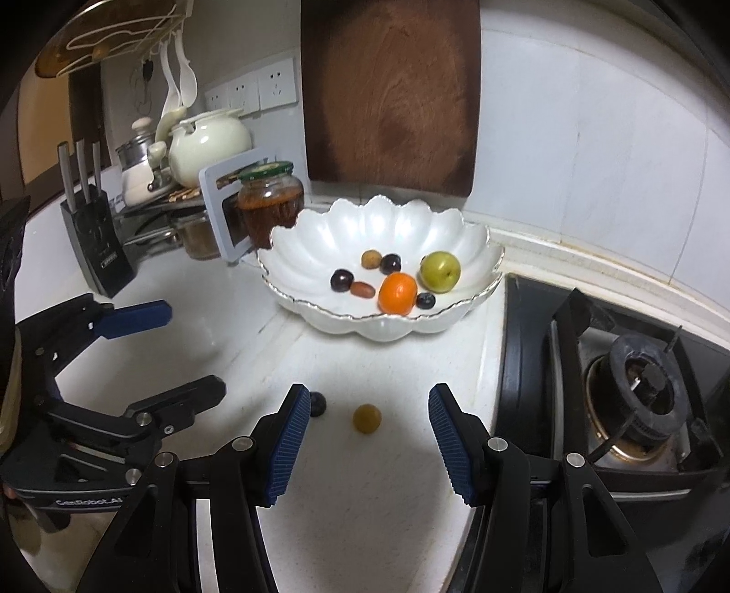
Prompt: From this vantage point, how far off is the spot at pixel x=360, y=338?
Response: 11.5 inches.

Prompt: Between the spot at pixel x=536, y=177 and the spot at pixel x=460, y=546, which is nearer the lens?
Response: The spot at pixel x=460, y=546, I think.

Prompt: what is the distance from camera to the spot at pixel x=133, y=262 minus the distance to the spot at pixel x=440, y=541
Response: The spot at pixel x=133, y=262 is farther by 13.0 inches.

